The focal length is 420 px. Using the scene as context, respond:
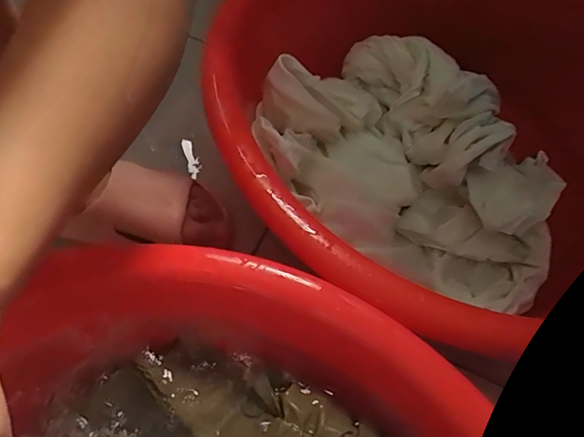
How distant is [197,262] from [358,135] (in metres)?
0.26

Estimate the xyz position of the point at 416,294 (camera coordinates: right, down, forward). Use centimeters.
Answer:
(8.4, 5.1, 28.1)

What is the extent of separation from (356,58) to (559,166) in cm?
29.0

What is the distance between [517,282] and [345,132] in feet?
0.76

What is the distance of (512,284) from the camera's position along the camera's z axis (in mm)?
416

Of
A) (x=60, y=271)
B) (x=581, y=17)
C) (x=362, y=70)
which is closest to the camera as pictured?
(x=60, y=271)

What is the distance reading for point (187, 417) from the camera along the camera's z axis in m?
0.28

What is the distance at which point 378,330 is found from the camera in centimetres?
27.0

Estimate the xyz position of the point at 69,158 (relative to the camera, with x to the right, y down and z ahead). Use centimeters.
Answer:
(-10.2, -2.8, 19.1)

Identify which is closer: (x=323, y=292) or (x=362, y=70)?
(x=323, y=292)

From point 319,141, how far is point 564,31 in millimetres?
293

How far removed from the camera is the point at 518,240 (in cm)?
42.5

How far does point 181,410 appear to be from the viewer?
282 mm

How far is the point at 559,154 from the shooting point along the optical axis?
1.669 ft

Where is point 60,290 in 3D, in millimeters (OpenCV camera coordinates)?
(-145, 45, 262)

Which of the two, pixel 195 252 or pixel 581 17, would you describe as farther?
pixel 581 17

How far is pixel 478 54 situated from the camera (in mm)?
601

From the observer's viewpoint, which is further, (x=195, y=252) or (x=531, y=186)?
(x=531, y=186)

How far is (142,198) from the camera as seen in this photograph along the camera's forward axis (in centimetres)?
43.5

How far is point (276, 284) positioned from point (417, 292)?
0.10 metres

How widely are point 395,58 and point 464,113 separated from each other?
13.0 centimetres

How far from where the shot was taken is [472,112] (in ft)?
1.41

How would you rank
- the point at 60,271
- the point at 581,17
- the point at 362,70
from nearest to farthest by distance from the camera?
1. the point at 60,271
2. the point at 581,17
3. the point at 362,70
